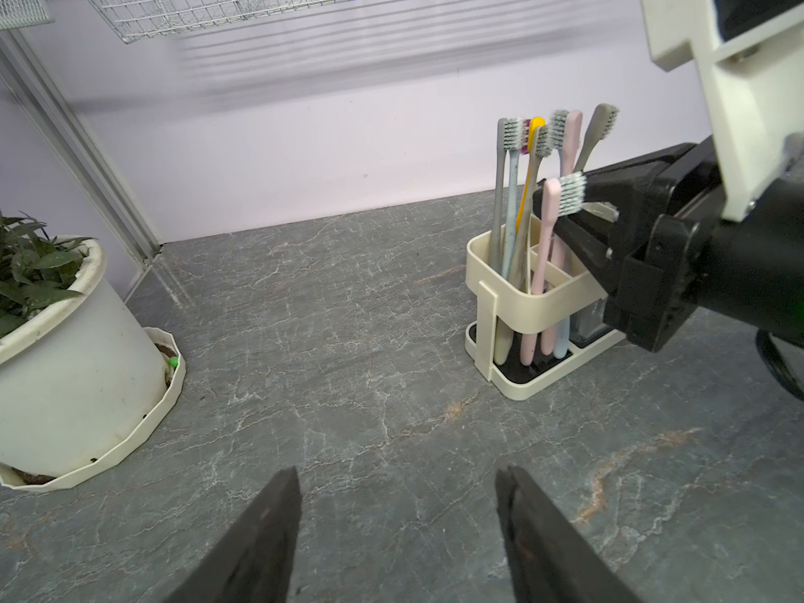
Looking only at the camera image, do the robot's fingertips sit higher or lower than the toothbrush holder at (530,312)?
The robot's fingertips are lower in the camera image.
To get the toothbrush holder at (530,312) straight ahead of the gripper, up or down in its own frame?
In the gripper's own frame, the vertical direction toward the toothbrush holder at (530,312) is down.
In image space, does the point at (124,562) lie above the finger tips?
No.
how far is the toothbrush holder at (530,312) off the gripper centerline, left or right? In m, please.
0.096 m to the right to line up with the toothbrush holder at (530,312).
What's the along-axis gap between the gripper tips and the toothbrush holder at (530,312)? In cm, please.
Approximately 14.3 cm.
